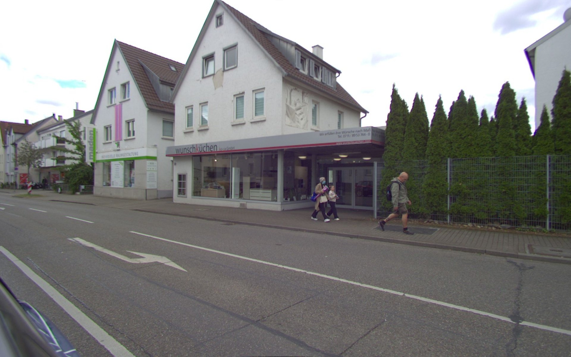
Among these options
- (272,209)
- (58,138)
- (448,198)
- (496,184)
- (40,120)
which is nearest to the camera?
(496,184)

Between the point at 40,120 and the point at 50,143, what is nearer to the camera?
the point at 50,143

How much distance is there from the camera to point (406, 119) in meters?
10.9

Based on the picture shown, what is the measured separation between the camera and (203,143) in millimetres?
16729

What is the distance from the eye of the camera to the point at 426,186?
10032 millimetres

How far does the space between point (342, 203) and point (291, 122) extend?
4.85 m

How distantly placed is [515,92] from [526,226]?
3.83 meters

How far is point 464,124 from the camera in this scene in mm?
9527

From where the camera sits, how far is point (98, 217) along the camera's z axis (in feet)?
40.2

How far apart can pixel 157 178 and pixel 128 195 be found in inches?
119

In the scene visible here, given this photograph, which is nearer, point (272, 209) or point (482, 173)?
point (482, 173)

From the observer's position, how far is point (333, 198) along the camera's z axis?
11337mm

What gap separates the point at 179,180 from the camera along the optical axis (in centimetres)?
1922

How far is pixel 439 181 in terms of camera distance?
32.0 ft

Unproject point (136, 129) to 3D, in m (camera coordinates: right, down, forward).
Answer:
(-11.08, -3.59, 22.76)

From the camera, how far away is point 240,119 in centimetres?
1567

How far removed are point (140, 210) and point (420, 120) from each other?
13.7 metres

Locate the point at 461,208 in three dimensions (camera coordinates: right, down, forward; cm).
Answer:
(570, 95, 938)

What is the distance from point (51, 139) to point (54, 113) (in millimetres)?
14041

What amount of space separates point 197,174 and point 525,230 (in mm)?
15896

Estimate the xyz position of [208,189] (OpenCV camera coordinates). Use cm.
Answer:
(-441, 71, 1811)

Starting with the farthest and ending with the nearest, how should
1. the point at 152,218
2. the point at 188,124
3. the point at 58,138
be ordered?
the point at 58,138, the point at 188,124, the point at 152,218

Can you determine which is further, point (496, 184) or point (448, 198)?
point (448, 198)
